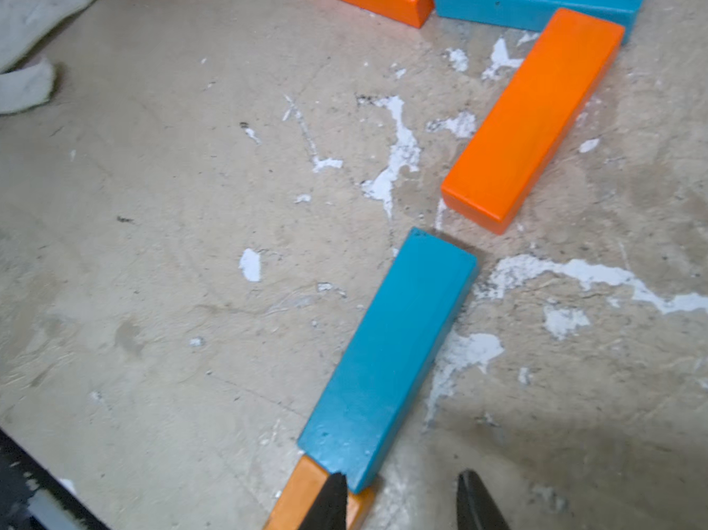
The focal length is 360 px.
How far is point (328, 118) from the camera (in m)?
0.184
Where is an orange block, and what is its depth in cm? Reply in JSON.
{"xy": [498, 168], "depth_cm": 13.9}
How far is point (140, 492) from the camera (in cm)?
16.1
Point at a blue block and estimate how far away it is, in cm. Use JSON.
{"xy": [361, 410], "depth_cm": 12.9}
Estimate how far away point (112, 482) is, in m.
0.166
